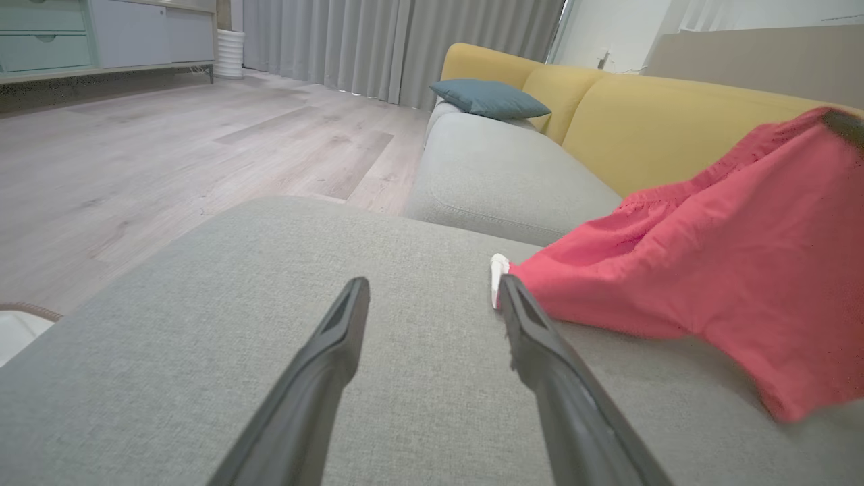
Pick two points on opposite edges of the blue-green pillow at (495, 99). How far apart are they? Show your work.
True size ≈ 64.3 cm
Edge pixels: (432, 85), (550, 112)
Size in the image = sqrt((550 - 432)^2 + (112 - 85)^2) = 121 px
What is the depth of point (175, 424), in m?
0.178
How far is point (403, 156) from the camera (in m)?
1.942
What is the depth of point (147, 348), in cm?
21.5
